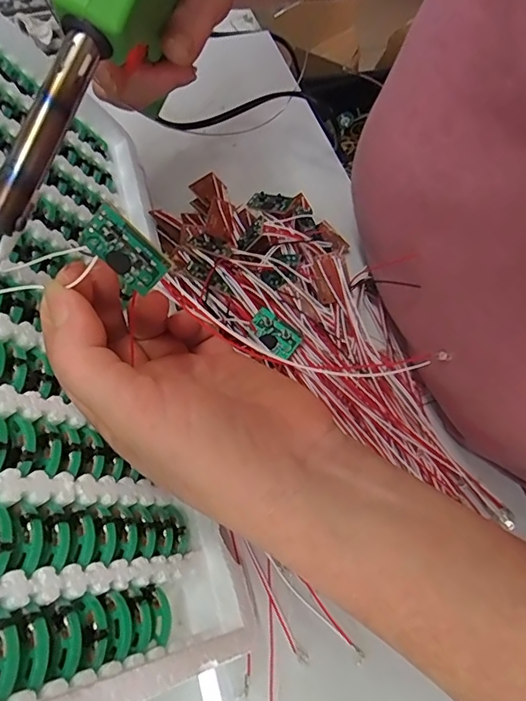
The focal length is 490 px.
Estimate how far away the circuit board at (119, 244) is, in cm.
16.4
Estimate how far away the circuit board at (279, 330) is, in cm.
26.7
